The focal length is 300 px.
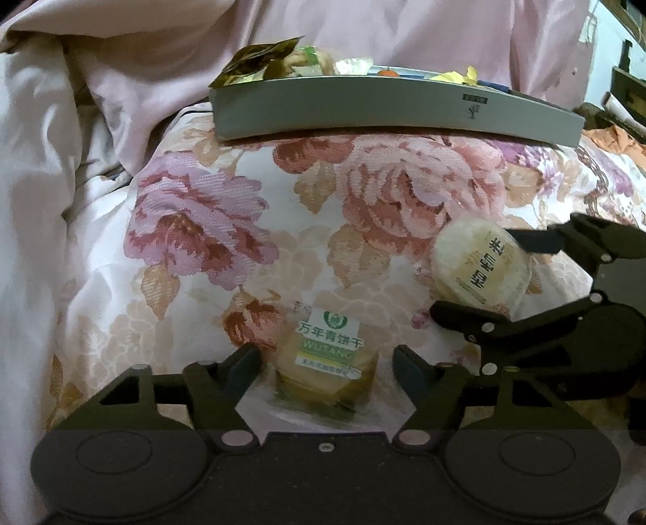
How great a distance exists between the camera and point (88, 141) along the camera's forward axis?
0.642ft

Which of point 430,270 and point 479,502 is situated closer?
point 479,502

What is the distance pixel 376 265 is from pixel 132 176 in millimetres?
235

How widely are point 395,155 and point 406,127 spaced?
0.03m

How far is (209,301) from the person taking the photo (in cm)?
16.6

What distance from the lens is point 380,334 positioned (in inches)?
6.56

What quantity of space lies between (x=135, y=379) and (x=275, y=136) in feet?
0.55

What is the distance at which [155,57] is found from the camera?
198 mm

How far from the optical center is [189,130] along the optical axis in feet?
0.64

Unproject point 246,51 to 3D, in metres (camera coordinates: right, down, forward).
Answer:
(-0.057, -0.161, 0.165)

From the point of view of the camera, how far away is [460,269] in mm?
172

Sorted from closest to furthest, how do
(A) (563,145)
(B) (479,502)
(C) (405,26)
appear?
(B) (479,502) → (A) (563,145) → (C) (405,26)

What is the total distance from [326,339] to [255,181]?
0.11 metres

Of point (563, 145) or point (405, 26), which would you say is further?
point (405, 26)

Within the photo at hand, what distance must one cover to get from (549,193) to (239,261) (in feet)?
0.96

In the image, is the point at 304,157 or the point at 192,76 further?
the point at 192,76

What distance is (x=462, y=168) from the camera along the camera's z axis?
20.1cm

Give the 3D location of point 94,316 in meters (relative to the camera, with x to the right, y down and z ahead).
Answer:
(-0.154, 0.025, 0.156)

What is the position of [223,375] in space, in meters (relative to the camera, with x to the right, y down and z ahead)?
(-0.039, 0.036, 0.105)

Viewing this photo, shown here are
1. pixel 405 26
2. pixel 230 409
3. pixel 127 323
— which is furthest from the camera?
pixel 405 26

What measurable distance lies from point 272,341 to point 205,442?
4.17 inches

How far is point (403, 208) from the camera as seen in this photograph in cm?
20.2

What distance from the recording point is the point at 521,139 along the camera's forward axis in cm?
21.2
